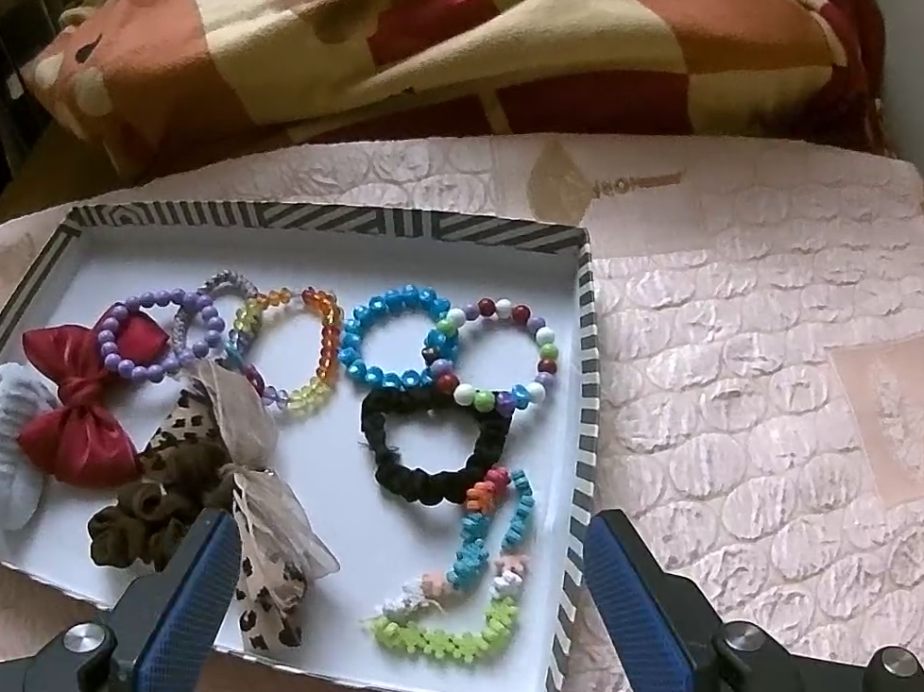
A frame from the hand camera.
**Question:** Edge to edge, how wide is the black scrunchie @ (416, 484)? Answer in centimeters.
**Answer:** 5.8

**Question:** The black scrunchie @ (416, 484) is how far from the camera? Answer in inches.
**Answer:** 9.1

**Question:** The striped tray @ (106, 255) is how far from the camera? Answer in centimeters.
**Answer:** 34.8

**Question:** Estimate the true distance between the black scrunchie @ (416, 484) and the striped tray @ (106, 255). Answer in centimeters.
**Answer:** 26.4

